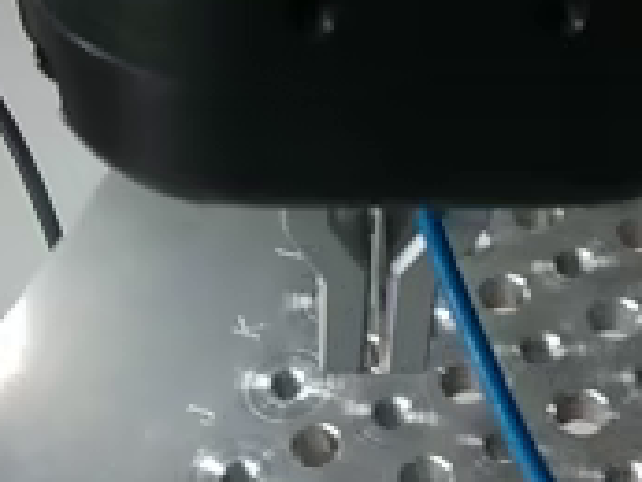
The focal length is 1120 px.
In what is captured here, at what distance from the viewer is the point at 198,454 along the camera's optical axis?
0.642 ft

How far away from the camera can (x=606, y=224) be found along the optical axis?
0.21m

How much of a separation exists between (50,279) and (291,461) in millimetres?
69

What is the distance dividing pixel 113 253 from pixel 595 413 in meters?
0.10

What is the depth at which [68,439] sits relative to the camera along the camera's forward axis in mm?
202

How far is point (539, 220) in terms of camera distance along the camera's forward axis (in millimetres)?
215

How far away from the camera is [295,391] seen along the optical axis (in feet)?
0.66

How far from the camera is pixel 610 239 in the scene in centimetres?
21.0

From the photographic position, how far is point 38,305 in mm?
224

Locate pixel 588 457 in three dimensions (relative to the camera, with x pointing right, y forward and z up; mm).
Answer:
(43, 183, -35)

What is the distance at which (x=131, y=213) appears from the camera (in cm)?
23.7

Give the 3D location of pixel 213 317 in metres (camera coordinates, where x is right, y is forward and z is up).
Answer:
(-0.021, 0.215, -0.015)

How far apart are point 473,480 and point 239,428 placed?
0.138 feet

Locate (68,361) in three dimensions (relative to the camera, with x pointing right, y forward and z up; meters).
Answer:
(-0.048, 0.214, -0.023)

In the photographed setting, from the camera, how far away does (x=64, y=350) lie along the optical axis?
0.22 metres

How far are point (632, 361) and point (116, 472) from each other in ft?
0.30

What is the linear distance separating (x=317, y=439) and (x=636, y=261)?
66 mm
